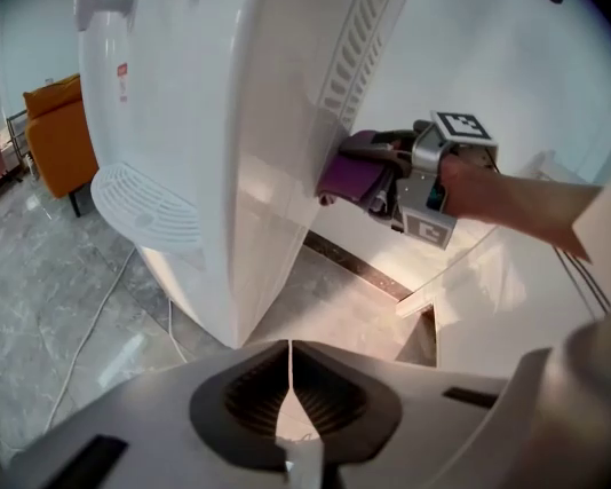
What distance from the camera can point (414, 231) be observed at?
0.175 m

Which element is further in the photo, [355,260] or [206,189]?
[355,260]

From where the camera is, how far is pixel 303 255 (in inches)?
30.28

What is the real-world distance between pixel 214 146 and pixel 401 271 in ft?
2.667

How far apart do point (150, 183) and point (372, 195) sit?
0.868 feet

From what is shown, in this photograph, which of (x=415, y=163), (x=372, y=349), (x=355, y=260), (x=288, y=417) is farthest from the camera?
(x=355, y=260)

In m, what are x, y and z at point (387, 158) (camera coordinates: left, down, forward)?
(-0.101, -0.106, 0.195)

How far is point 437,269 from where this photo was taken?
63.8 centimetres

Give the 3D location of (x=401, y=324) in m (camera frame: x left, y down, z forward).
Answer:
(-0.452, 0.367, 0.709)

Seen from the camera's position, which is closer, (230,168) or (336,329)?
(230,168)

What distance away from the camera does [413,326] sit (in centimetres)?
72.2

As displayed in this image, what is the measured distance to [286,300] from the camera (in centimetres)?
61.2

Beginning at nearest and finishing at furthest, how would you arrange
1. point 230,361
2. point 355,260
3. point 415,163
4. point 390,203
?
point 230,361 → point 415,163 → point 390,203 → point 355,260

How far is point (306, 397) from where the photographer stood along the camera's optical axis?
8.6 centimetres

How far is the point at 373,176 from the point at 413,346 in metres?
0.823

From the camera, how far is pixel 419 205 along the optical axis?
0.151 metres

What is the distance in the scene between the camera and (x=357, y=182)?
211mm

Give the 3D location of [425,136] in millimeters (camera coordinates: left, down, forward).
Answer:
(-130, -117, 153)

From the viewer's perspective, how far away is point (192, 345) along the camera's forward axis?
1.369 feet

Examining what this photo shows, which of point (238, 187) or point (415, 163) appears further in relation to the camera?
point (415, 163)

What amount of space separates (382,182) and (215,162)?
198mm

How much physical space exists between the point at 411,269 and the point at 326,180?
2.162 feet

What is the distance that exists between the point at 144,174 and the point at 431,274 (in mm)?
925
